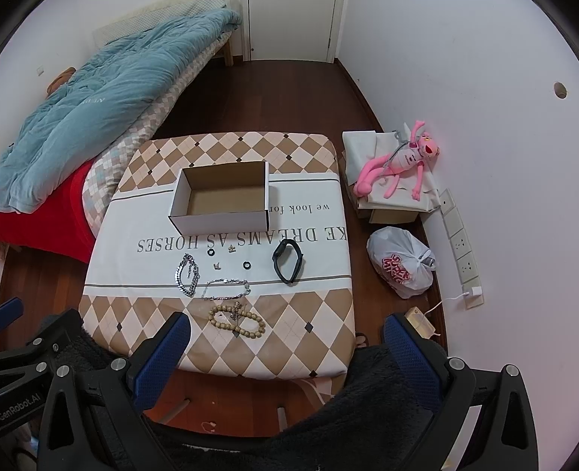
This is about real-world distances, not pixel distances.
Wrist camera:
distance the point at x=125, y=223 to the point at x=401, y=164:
97 cm
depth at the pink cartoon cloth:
Pink cartoon cloth not visible
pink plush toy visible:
Yes
